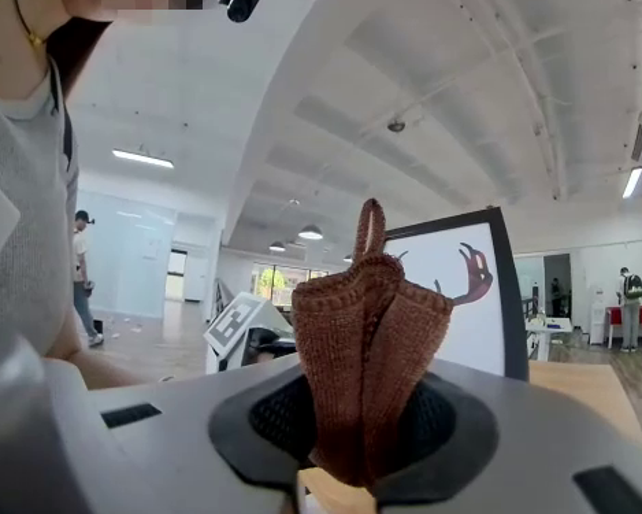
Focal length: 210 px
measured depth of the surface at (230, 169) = 5.0 m.
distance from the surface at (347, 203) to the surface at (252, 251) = 4.4 m.
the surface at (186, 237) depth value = 7.2 m.
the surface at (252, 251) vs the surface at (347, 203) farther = The surface at (252, 251).
